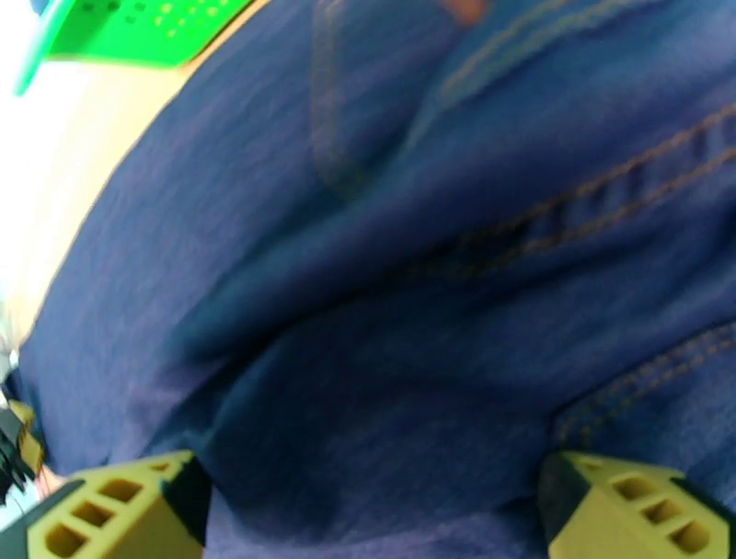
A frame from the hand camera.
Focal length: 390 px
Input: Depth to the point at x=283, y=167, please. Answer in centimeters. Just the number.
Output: 13.2
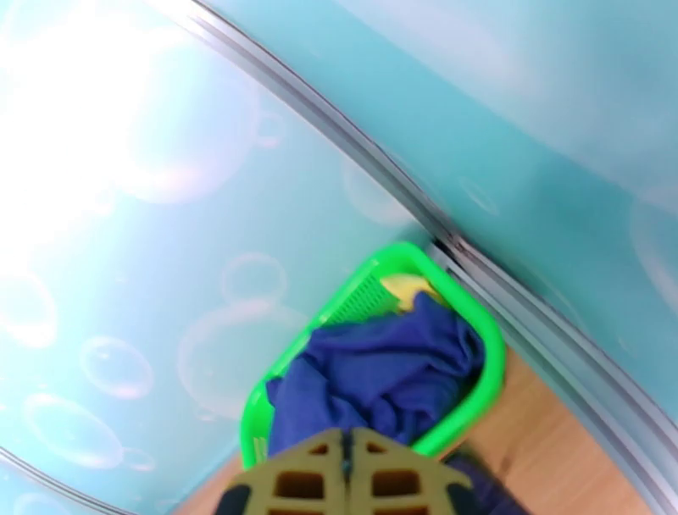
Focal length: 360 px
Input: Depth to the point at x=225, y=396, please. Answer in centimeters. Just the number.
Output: 61.4
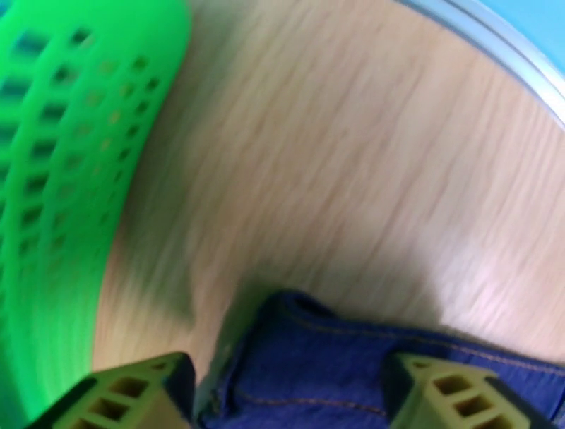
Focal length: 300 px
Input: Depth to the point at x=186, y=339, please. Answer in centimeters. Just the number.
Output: 10.5
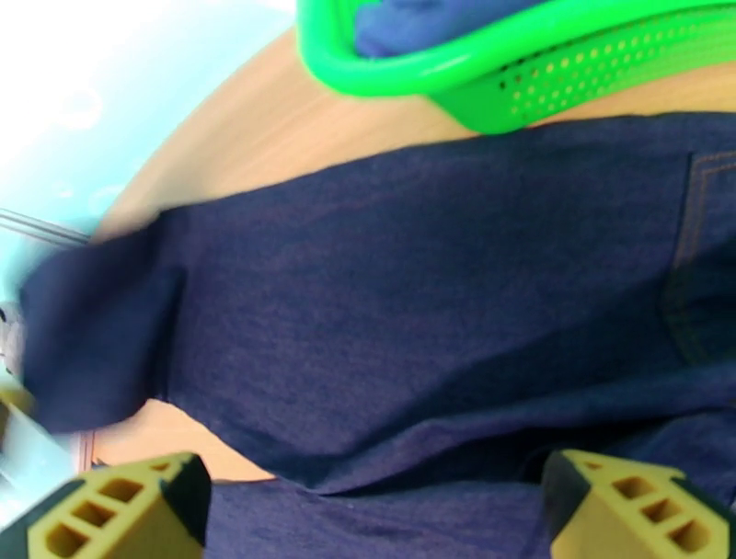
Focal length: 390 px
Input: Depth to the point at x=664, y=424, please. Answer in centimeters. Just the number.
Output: 11.3
